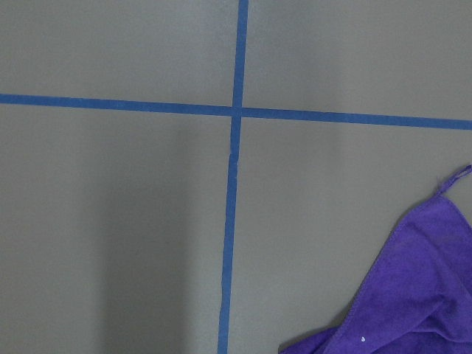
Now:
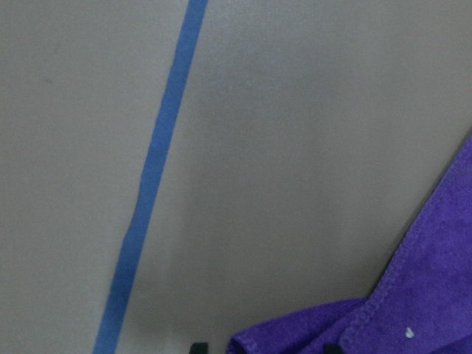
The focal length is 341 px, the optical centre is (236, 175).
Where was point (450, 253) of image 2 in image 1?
[387, 293]
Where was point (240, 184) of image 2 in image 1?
[269, 276]
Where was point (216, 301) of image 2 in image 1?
[268, 336]
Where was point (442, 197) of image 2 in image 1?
[379, 263]
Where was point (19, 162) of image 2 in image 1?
[162, 287]
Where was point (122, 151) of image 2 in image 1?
[208, 272]
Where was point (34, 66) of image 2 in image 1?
[157, 237]
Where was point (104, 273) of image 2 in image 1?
[213, 331]
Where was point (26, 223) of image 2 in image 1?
[173, 315]
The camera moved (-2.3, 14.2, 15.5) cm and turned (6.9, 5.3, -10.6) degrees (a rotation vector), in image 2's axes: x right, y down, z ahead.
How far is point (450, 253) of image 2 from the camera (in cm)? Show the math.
Same point in image 1: (387, 293)
Lens distortion: small
Corrected for the turn = (387, 293) rotated by (-6.9, -5.3, 10.6) degrees = (330, 360)
Disparity in x = 330 − 450 = -120 px
Pixels from centre = 330 − 236 = 94 px
Depth = (focal length × move right − pixels from centre × move ahead) / disparity = (341 × (-2.3) − 94 × 15.5) / (-120) = (-784.3 − 1457) / (-120) = -2241.3 / (-120) = 18.7 cm
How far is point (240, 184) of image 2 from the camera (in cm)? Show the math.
Same point in image 1: (269, 276)
Lens distortion: small
Corrected for the turn = (269, 276) rotated by (-6.9, -5.3, 10.6) degrees = (214, 324)
Disparity in y = 324 − 184 = 140 px
Pixels from centre = 324 − 175 = 149 px
Depth = (focal length × move down − pixels from centre × move ahead) / disparity = (341 × 14.2 − 149 × 15.5) / 140 = (4842.2 − 2309.5) / 140 = 2532.7 / 140 = 18.1 cm
